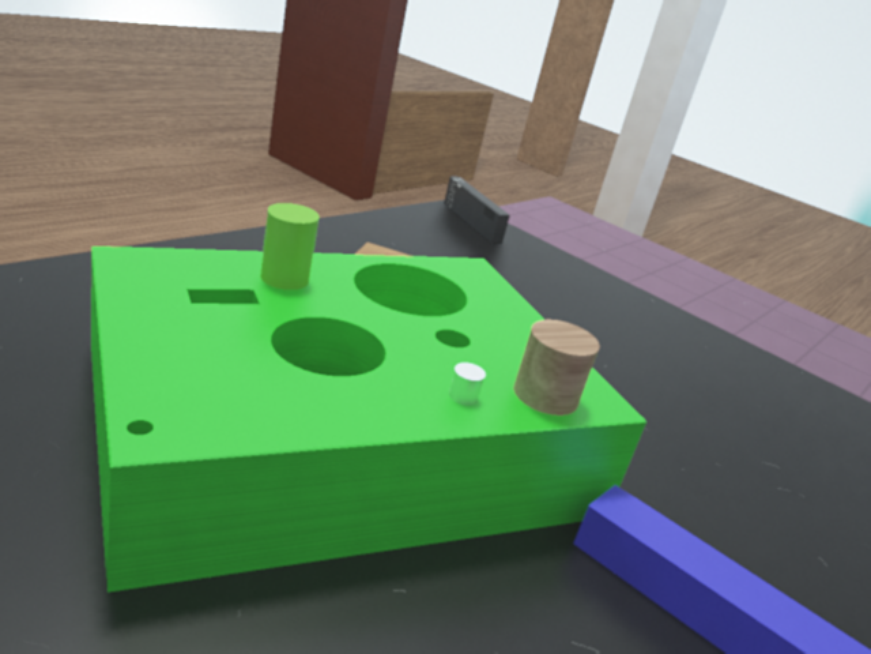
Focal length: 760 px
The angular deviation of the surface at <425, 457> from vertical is 0 degrees.
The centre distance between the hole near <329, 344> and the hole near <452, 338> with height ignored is 5 cm.
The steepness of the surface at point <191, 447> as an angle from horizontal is 0 degrees.
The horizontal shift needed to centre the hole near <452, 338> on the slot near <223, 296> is 10 cm.
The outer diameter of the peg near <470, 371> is 1 cm.
